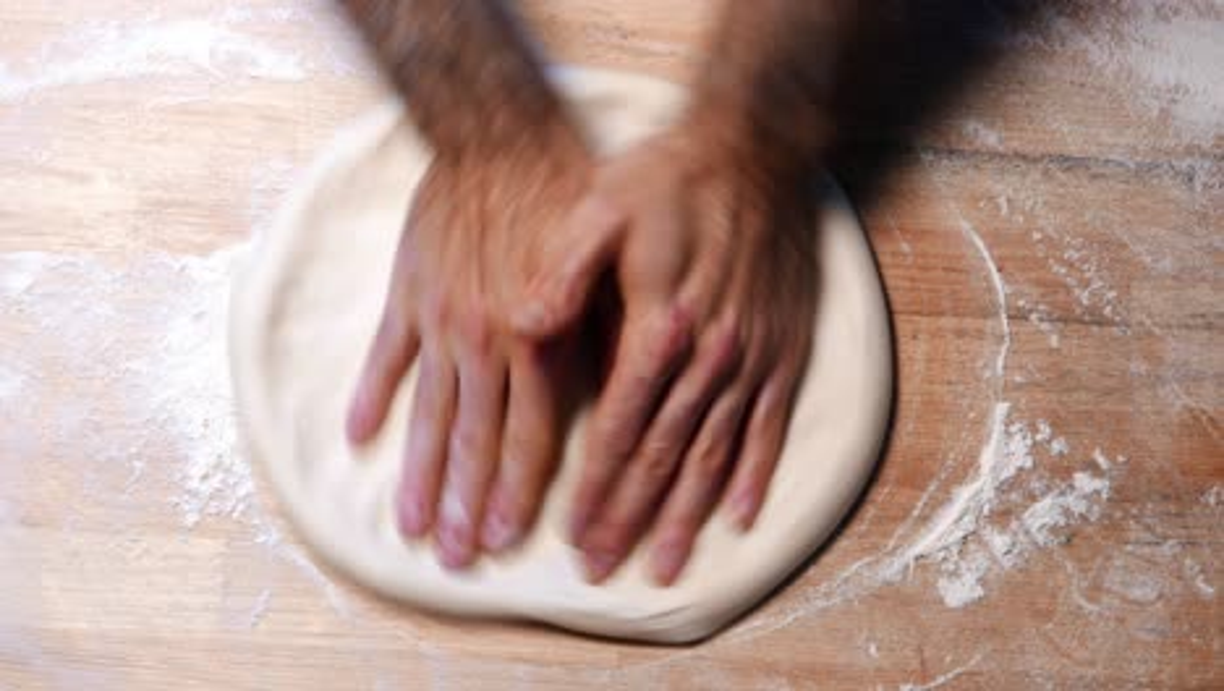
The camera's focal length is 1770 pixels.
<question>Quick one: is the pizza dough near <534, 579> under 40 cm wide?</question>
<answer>Yep.</answer>
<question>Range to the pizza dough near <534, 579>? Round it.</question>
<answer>0.74 m.</answer>
